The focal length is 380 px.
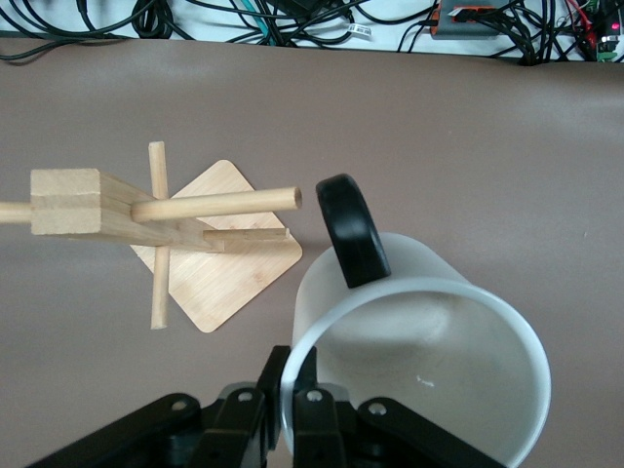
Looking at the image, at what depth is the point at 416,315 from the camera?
21.9cm

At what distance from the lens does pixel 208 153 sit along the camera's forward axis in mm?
484

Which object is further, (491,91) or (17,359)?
(491,91)

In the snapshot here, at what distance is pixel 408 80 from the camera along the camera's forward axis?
515mm

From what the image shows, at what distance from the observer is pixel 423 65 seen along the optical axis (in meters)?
0.52

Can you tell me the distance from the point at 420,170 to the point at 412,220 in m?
0.07

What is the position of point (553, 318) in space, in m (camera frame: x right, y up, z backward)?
(0.324, -0.109, -0.510)

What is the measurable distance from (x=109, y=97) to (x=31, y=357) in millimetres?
333

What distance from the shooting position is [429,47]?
52.7 centimetres

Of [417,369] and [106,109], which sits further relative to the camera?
[106,109]

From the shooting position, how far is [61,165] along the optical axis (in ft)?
1.53

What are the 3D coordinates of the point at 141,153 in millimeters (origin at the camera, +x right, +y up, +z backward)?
(-220, 107, -477)

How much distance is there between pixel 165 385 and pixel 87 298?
14.3 cm

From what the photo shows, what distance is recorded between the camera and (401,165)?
0.51m

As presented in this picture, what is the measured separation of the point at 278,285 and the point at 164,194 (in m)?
0.25

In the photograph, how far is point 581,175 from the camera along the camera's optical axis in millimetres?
528

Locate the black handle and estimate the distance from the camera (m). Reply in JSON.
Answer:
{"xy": [351, 230], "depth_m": 0.131}

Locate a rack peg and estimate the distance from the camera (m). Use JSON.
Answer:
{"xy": [215, 205], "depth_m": 0.162}

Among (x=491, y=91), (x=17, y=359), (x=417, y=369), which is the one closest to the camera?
(x=417, y=369)
